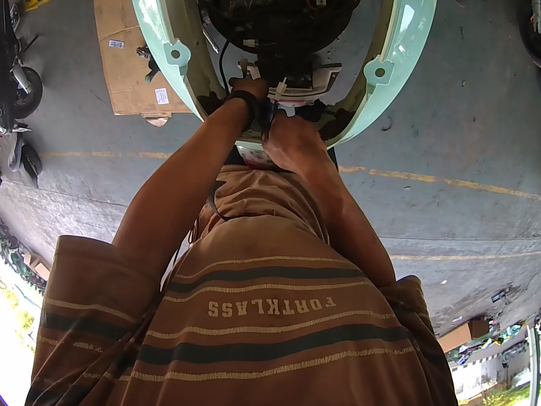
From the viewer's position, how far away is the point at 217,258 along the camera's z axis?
0.873ft

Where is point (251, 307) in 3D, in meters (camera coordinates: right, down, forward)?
(-0.015, 0.093, 0.201)

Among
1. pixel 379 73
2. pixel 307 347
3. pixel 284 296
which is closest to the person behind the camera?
pixel 307 347

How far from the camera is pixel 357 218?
317 millimetres

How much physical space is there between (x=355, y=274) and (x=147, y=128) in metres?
1.612

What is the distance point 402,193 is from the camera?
4.748ft

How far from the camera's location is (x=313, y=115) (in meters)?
1.051

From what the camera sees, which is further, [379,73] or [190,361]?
[379,73]

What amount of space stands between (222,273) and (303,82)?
0.504 metres

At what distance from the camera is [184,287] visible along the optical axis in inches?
8.78

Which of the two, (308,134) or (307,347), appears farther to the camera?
(308,134)

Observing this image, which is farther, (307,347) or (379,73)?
(379,73)

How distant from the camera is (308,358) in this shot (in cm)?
15.6

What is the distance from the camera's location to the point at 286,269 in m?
0.247

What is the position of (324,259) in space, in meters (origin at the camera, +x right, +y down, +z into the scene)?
(0.064, 0.066, 0.275)

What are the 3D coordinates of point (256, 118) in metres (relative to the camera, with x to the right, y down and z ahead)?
(-0.021, -0.133, 0.363)

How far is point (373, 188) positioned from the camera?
1.473 meters

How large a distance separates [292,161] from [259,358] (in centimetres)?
23.9

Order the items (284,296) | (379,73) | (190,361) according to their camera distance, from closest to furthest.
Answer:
(190,361)
(284,296)
(379,73)

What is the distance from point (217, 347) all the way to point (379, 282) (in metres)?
0.237

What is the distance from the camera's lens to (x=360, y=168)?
1.399 metres

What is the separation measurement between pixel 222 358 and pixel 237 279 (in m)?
0.088

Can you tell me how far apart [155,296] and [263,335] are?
11.4 cm
